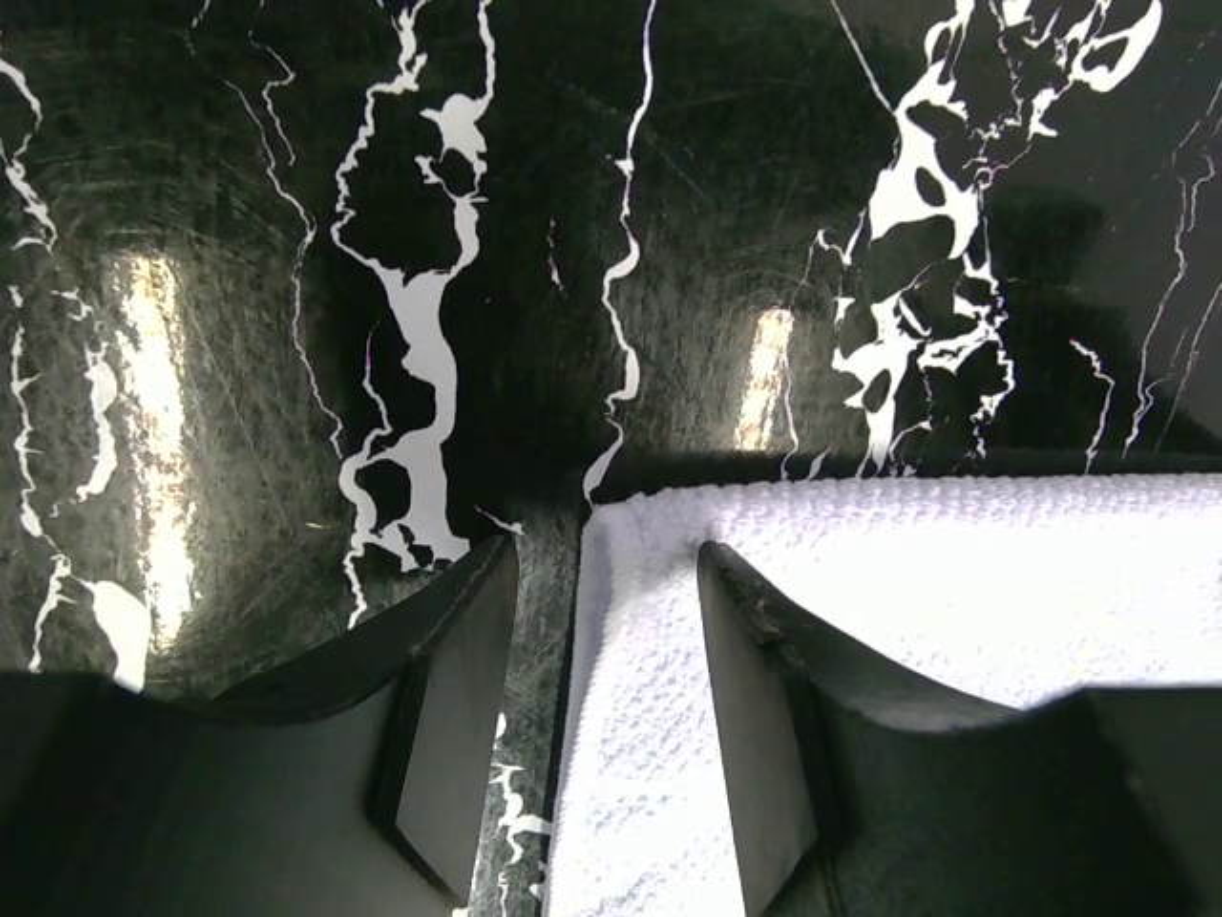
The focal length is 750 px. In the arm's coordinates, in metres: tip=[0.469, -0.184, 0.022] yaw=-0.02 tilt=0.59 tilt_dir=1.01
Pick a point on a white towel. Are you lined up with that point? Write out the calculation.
White towel: pixel (1016, 591)
Where the gripper would land: (598, 552)
Offset right in the picture ~ 0.102 m
Offset up in the picture ~ -0.019 m
Picture right, in the arm's axes = (cos(yaw), sin(yaw)) = (cos(-0.02), sin(-0.02)) = (1.000, -0.020)
Picture up, in the arm's axes = (-sin(yaw), cos(yaw)) = (0.020, 1.000)
Move = offset right * picture right + offset up * picture up = 0.102 * (1.000, -0.020) + (-0.019) * (0.020, 1.000) = (0.102, -0.021) m
Goal = tip + move = (0.469, -0.184) + (0.102, -0.021) = (0.571, -0.205) m
Distance to move = sqrt(0.102**2 + (-0.021)**2) = 0.104 m
Lined up (within 0.02 m)? 0.104 >= 0.02, so no
